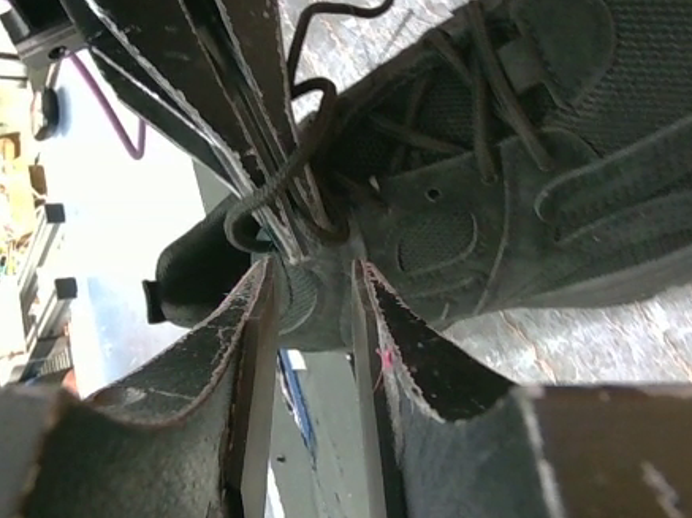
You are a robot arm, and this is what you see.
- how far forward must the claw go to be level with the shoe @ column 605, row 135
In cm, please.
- Estimated 2.4 centimetres.
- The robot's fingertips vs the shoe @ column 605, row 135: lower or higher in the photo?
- The robot's fingertips are lower in the photo.
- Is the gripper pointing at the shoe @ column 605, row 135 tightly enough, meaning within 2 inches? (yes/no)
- No
